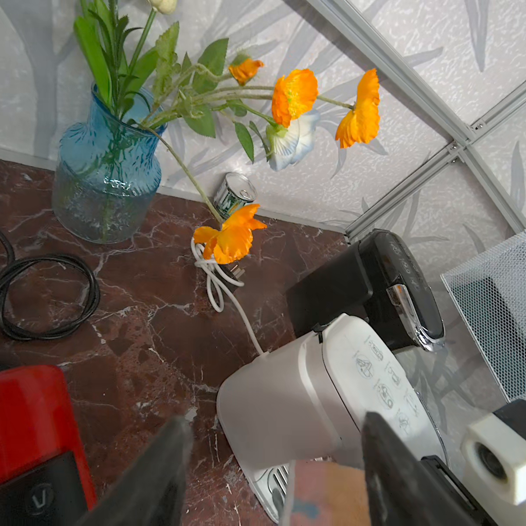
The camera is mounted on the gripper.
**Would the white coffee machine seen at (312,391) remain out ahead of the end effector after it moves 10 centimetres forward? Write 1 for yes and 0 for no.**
1

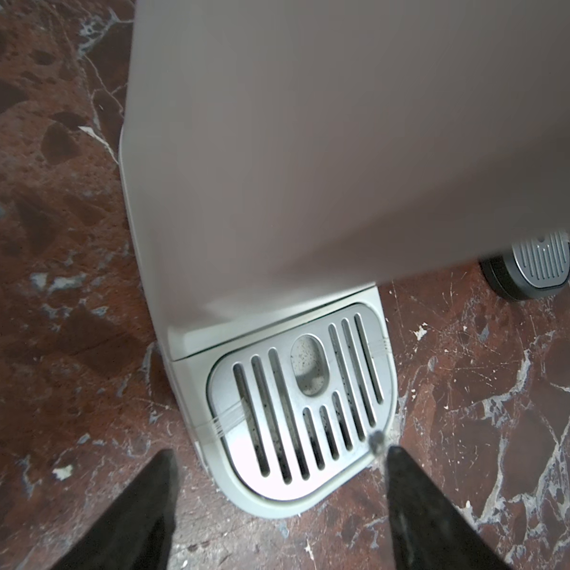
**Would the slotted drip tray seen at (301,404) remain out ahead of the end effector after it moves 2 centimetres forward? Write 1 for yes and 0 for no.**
1

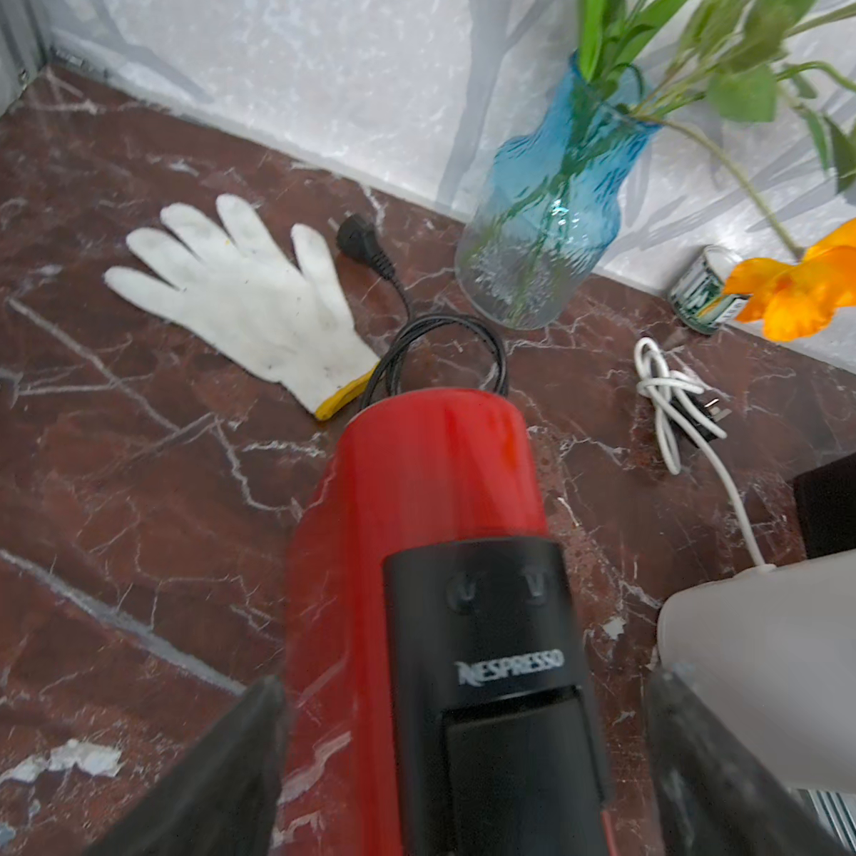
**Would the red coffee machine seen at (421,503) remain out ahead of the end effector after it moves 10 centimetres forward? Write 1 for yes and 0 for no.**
0

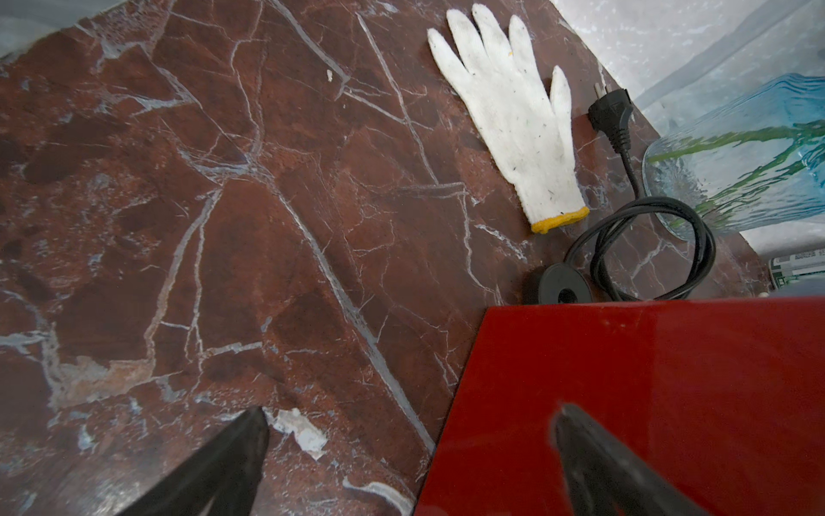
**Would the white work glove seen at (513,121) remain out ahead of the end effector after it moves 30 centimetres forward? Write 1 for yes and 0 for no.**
0

